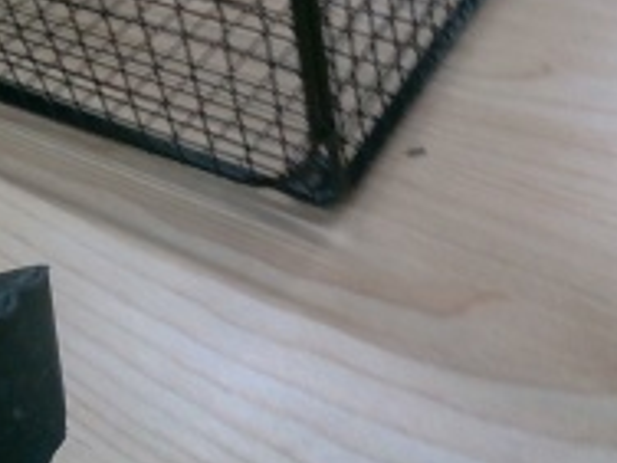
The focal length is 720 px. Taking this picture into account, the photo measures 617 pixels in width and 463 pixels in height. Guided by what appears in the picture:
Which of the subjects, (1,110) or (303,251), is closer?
(303,251)

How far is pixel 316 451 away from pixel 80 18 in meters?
0.206

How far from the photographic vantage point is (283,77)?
0.845 feet

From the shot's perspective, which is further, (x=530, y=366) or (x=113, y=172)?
(x=113, y=172)

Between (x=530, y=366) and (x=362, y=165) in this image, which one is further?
(x=362, y=165)

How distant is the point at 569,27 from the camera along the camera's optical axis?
25.9cm

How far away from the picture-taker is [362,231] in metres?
0.212

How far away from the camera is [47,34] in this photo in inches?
11.29

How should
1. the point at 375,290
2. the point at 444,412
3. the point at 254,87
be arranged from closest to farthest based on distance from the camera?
the point at 444,412 < the point at 375,290 < the point at 254,87

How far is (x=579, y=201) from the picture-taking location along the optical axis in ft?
0.688

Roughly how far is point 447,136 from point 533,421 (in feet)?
0.326

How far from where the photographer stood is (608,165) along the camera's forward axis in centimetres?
21.7

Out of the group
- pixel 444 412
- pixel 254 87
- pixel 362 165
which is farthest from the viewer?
pixel 254 87

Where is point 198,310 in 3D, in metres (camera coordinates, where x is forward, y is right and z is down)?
(0.201, -0.030, 0.022)

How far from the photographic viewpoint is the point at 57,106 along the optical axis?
0.253 m

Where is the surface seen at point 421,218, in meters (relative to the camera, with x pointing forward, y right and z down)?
(0.212, 0.034, -0.004)

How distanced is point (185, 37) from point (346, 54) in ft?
0.207

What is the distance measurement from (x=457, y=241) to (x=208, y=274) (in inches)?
2.87

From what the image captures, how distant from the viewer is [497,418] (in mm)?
171

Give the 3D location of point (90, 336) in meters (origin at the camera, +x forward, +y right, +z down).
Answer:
(0.200, -0.060, 0.029)

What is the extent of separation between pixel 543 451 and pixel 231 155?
0.132 metres

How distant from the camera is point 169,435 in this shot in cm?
17.8

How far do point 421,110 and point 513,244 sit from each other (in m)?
0.063
